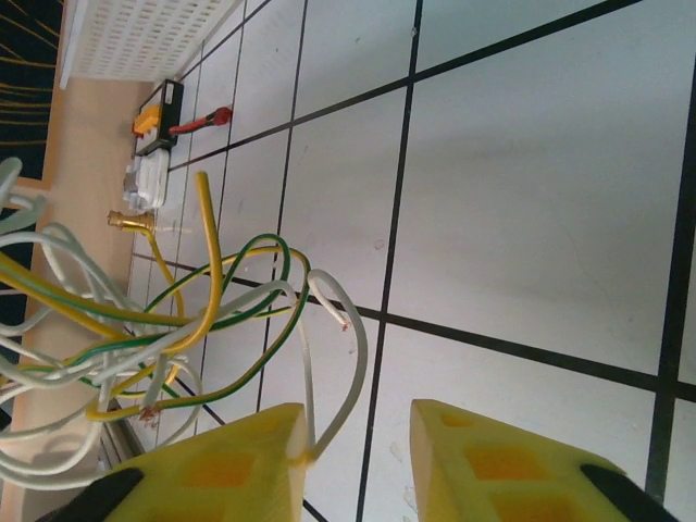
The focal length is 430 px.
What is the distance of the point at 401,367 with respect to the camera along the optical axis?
0.553ft

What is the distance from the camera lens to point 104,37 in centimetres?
34.7

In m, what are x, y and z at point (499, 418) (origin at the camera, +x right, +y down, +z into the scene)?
(0.048, 0.048, 0.134)

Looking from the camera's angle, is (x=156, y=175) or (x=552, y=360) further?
(x=156, y=175)

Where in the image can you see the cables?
[185,315]

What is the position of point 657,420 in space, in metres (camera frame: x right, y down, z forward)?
(0.074, 0.037, 0.101)

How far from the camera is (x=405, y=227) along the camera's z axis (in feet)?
0.573

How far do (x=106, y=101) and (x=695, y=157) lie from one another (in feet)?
2.290

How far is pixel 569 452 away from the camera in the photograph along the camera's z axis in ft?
0.219

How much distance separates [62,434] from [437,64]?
2.328ft

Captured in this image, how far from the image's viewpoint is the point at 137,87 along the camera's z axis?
0.629 m

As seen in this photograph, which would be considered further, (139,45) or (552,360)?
(139,45)

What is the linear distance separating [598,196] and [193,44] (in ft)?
1.318

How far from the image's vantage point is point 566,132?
12.5 centimetres

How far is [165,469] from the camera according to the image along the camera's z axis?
65 millimetres

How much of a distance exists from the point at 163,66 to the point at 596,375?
1.553 feet

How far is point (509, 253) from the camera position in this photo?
0.136 metres

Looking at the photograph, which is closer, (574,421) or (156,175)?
(574,421)
